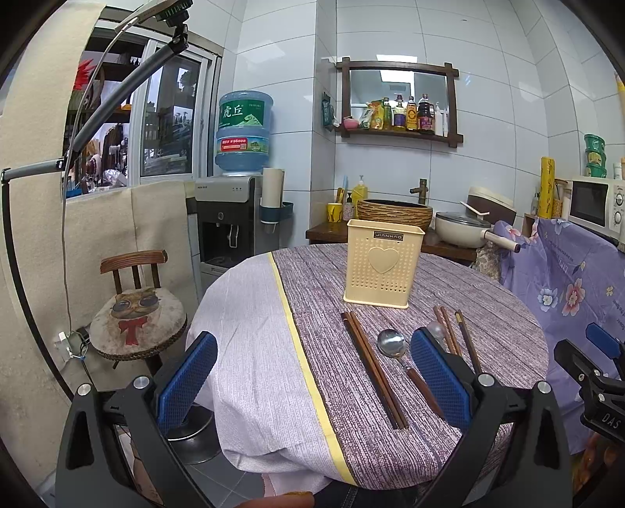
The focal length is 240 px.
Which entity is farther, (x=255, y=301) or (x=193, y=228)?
(x=193, y=228)

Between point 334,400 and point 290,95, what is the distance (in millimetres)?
1244

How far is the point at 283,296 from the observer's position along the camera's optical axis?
1.578 ft

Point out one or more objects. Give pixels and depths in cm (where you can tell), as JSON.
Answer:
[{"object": "spoon", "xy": [406, 365], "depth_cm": 29.4}, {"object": "water dispenser", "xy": [231, 219]}, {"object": "yellow band", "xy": [301, 352]}, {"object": "wooden stool", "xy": [137, 313], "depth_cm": 53.4}]

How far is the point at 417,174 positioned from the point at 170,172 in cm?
133.2

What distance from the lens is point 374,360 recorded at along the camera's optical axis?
0.30 metres

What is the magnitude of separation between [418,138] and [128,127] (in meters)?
1.49

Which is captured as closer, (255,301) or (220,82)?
(255,301)

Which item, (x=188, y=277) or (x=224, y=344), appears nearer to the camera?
(x=224, y=344)

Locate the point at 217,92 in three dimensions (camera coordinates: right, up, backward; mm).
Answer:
(-512, 914, -970)

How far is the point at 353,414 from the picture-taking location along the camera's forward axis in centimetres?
22.2

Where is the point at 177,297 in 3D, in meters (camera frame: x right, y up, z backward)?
(-0.644, -0.166, -1.003)

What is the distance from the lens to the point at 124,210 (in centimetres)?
68.2

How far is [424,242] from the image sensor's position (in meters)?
0.98

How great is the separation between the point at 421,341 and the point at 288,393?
20.5cm

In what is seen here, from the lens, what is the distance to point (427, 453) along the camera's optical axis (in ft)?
0.53

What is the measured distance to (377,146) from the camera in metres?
1.29

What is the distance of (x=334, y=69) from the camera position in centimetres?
114.7
